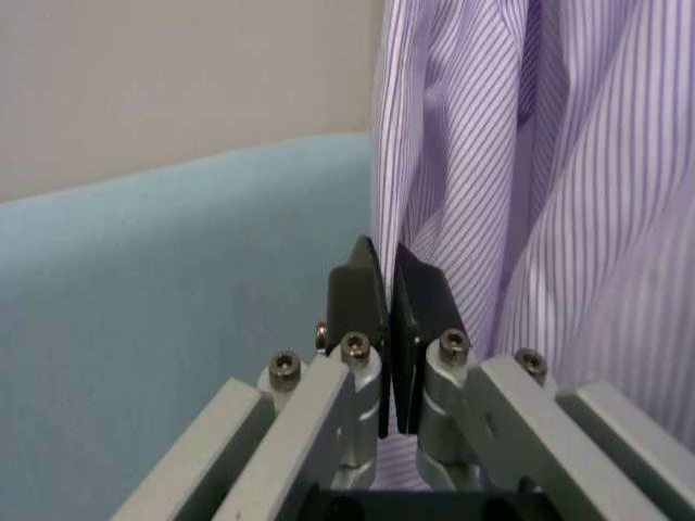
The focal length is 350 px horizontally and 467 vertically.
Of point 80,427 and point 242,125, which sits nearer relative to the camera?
point 80,427

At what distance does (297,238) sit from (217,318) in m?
0.138

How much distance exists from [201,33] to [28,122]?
0.199 m

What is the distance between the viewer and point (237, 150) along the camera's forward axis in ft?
1.637

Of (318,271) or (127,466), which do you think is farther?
(318,271)

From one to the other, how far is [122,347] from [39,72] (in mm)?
213

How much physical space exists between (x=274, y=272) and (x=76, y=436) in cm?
24.4

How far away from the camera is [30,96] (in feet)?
1.095

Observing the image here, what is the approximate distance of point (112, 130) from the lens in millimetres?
387

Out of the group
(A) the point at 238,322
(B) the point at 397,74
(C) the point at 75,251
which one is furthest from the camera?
(A) the point at 238,322

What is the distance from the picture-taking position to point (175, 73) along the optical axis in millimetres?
426

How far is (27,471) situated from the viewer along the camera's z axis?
0.308 meters

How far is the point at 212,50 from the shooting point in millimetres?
454

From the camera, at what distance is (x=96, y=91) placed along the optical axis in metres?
0.370

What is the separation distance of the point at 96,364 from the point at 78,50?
238 millimetres

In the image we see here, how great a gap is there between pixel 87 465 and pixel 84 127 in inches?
10.13

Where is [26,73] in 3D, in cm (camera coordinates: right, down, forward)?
(-29.9, -13.3, 32.9)

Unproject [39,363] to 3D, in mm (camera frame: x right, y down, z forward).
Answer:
(-266, 66, 305)

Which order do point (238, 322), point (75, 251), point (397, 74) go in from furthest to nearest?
point (238, 322) > point (75, 251) > point (397, 74)

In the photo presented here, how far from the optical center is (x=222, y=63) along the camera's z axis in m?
0.467

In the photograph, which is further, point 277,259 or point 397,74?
point 277,259

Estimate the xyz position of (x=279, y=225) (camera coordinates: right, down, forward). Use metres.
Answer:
(-0.087, -0.038, 0.477)

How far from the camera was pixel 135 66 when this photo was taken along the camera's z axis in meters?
0.393
